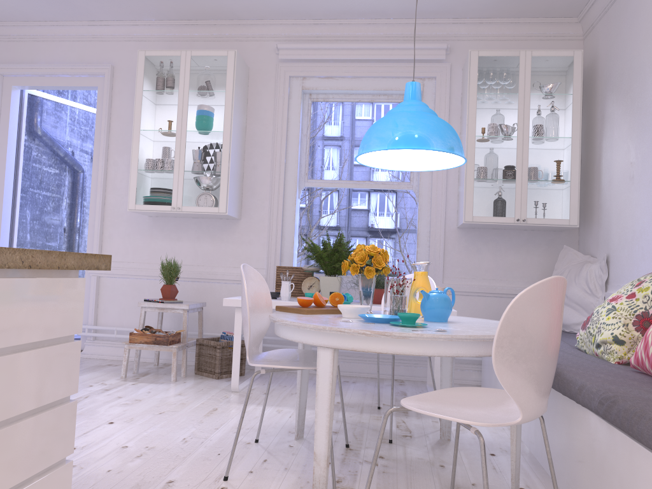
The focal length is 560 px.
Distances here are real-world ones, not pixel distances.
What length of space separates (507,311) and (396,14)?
12.2 ft

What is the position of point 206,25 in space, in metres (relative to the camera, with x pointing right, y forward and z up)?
(-1.03, 4.87, 1.89)

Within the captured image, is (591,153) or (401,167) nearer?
(401,167)

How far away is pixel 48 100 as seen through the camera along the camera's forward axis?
5.56 metres

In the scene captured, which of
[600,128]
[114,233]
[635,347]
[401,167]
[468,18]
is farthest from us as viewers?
[114,233]

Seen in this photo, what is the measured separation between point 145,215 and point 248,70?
1.53 meters

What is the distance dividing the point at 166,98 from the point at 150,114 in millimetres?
180

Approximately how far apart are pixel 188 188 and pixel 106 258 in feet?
9.57

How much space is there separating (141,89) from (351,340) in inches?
133

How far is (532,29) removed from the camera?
4.57 meters

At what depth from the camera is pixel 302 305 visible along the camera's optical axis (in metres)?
2.64

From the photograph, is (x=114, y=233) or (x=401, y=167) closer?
(x=401, y=167)

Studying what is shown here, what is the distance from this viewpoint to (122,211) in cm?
491

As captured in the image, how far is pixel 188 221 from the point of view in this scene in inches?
190

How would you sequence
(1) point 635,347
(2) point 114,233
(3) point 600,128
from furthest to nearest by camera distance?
1. (2) point 114,233
2. (3) point 600,128
3. (1) point 635,347

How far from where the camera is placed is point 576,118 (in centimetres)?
412

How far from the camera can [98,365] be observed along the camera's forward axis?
450 cm

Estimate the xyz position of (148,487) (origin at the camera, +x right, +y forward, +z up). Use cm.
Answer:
(-65, 208, -90)

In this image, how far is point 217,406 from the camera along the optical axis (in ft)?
11.0

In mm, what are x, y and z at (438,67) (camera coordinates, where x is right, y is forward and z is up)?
(926, 4651, 1456)

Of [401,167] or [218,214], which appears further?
[218,214]

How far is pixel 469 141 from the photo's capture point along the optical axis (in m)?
4.20

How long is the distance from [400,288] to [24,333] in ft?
5.71
